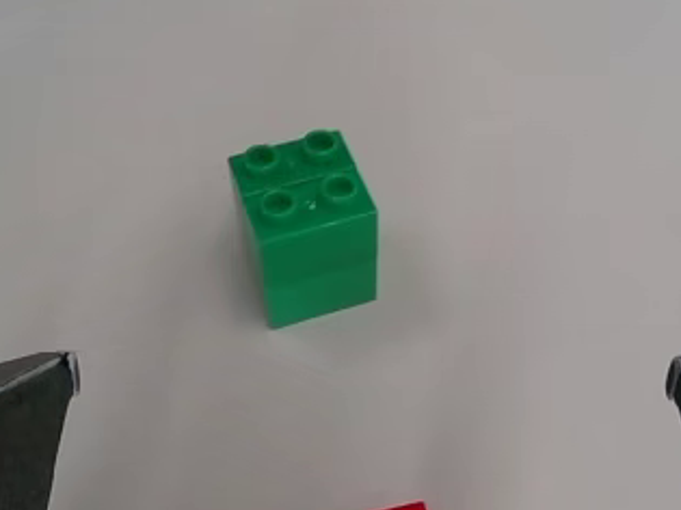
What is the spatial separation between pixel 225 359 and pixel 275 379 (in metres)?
0.01

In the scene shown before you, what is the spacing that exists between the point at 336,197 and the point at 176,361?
0.206 ft

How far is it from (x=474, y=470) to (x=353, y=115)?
0.13 metres

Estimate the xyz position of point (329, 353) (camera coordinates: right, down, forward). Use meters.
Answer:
(-0.003, 0.026, 0.222)

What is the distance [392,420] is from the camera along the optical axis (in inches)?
8.22

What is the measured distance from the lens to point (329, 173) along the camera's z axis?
0.21 metres

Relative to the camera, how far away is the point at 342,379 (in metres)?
0.22

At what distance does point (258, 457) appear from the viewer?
204 mm

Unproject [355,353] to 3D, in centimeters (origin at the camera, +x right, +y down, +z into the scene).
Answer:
(0.4, 2.6, 22.2)

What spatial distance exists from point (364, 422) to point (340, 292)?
35mm

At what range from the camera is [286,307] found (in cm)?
22.2

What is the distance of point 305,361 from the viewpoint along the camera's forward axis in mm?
221

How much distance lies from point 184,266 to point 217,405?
0.155 feet

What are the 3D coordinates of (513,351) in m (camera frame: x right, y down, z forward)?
(0.044, 0.025, 0.220)

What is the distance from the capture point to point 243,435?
208 millimetres

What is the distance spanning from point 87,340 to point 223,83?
108mm

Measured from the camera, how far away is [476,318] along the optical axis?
8.94 inches

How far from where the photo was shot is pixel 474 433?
8.07 inches
